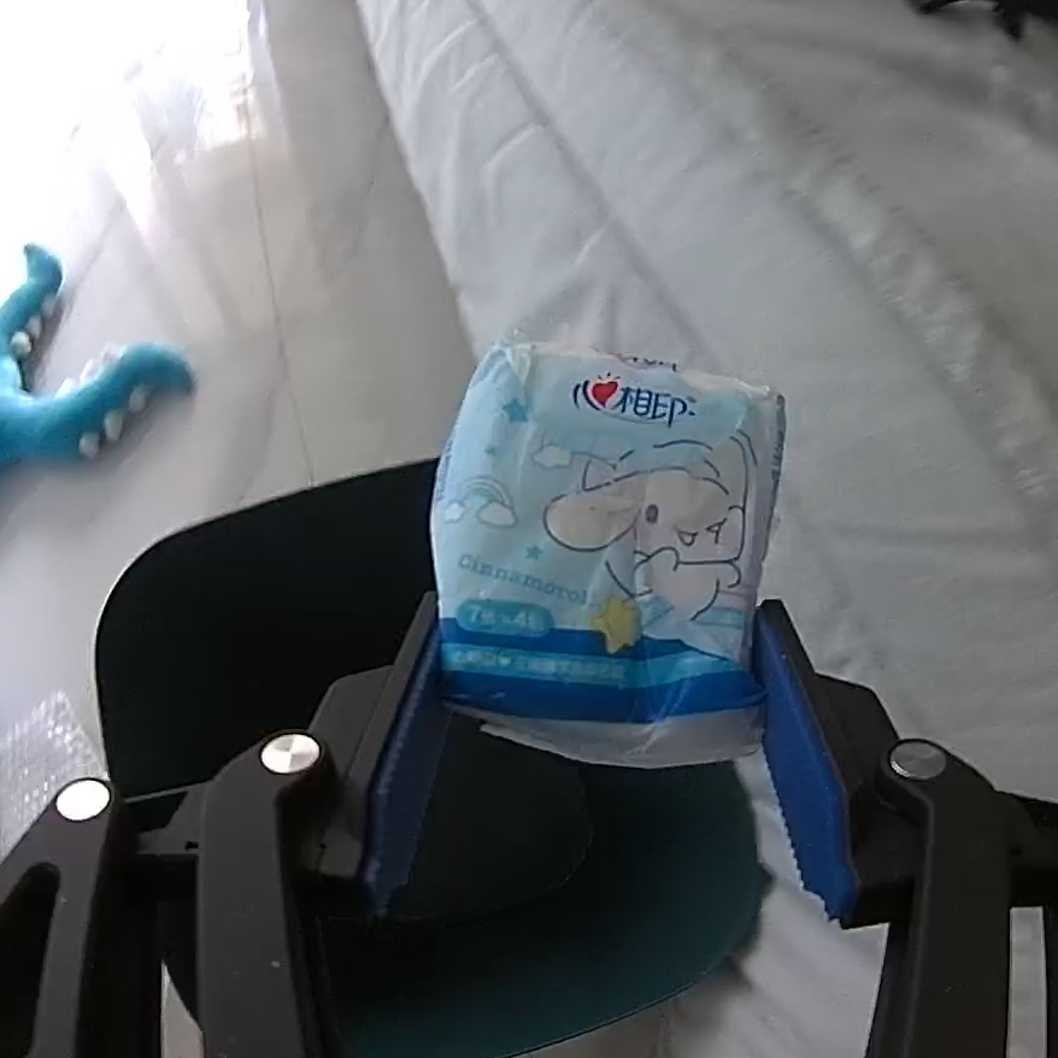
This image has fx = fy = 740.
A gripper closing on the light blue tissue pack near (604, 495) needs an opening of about 5.2 centimetres.
